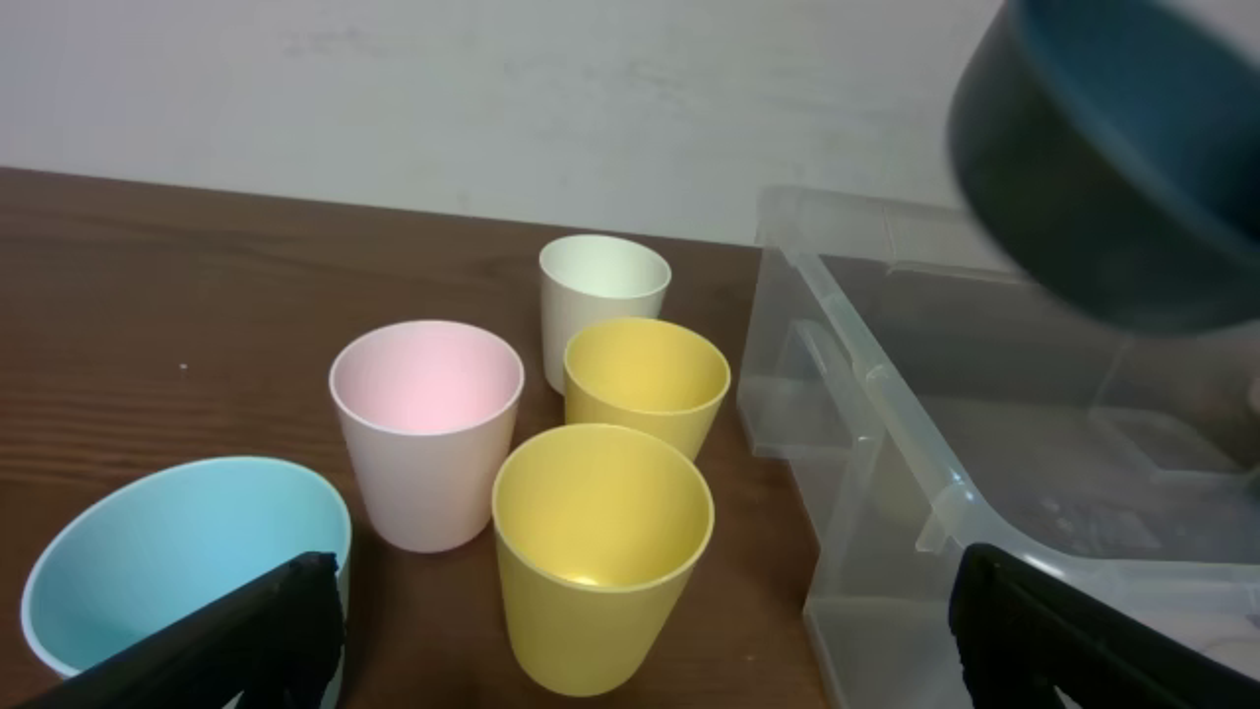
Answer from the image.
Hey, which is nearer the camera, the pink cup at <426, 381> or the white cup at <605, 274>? pink cup
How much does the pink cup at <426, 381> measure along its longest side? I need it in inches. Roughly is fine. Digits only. 4
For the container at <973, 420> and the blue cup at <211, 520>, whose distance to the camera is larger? container
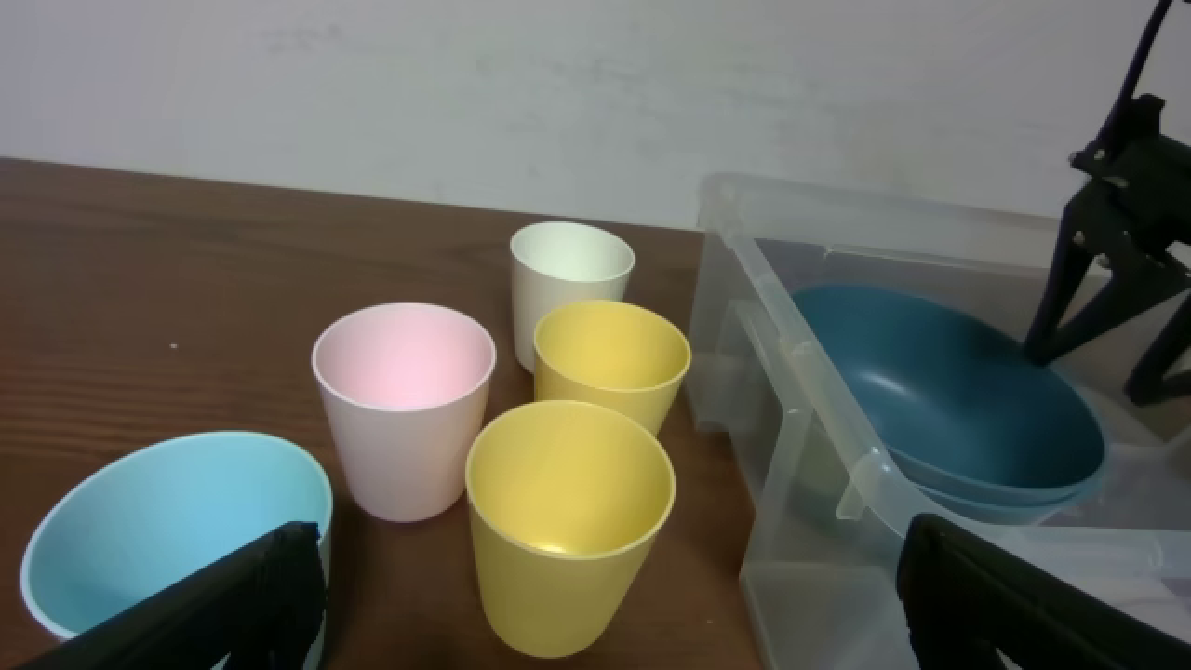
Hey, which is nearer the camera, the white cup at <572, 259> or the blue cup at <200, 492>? blue cup
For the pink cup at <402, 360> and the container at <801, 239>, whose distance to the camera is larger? container
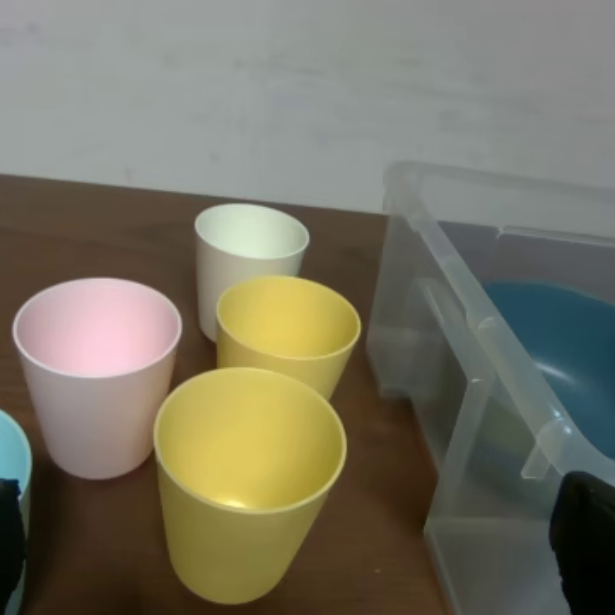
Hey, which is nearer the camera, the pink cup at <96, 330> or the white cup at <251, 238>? pink cup
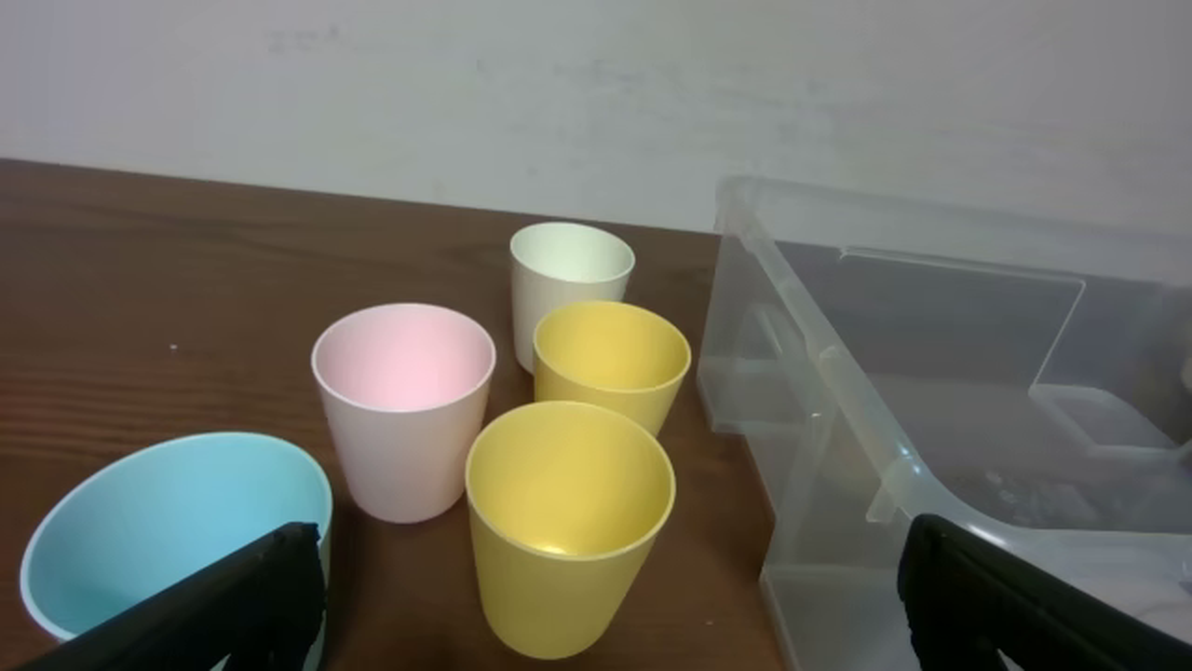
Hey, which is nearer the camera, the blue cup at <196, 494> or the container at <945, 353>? blue cup
